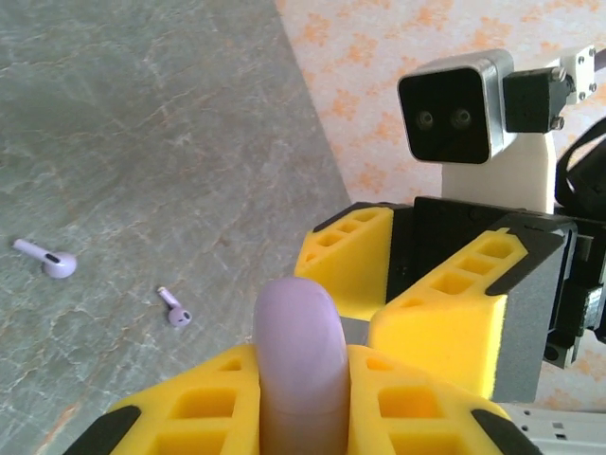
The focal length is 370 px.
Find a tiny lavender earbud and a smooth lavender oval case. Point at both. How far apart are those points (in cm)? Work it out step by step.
Tiny lavender earbud: pixel (180, 318), depth: about 27.0 cm
Smooth lavender oval case: pixel (299, 338), depth: about 7.6 cm
Difference in the image plane: about 9.6 cm
Depth difference = 27.0 - 7.6 = 19.4 cm
Distance = sqrt(difference in the image plane^2 + depth difference^2) = sqrt(9.6^2 + 19.4^2) = 21.6 cm
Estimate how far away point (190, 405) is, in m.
0.069
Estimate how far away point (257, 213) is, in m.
0.408
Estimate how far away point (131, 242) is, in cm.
26.6
